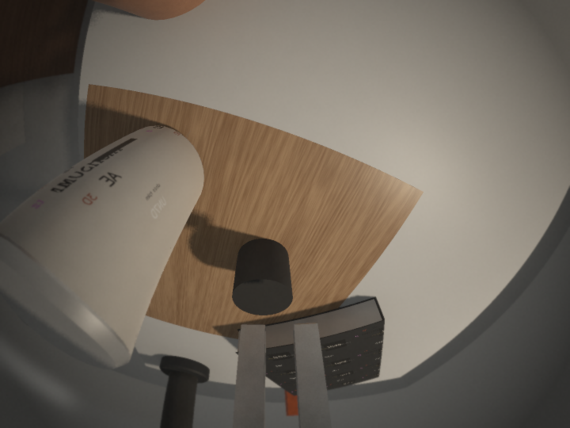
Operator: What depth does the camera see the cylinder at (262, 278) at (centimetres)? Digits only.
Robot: 14.2
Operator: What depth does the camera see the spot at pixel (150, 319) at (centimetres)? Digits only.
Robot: 23.9
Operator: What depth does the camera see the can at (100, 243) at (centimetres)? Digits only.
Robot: 5.0
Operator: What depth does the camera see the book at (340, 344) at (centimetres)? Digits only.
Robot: 22.3
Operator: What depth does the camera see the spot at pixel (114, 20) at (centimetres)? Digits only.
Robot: 8.2
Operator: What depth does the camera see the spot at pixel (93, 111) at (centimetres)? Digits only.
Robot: 11.2
